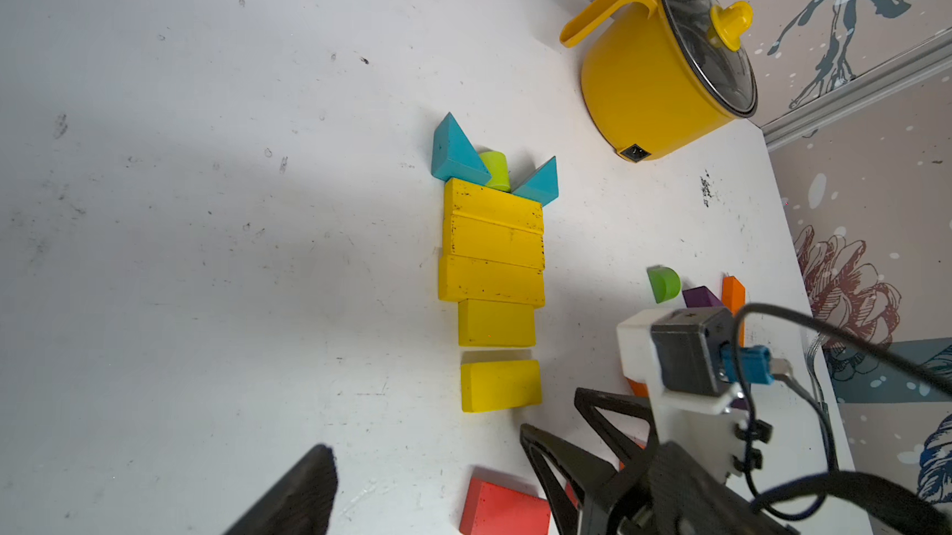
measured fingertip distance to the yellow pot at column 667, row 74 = 38cm.
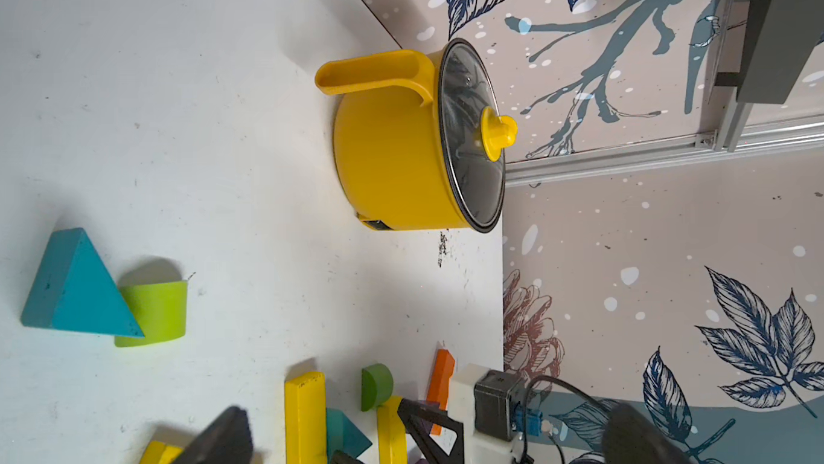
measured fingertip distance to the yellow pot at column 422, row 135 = 25cm.
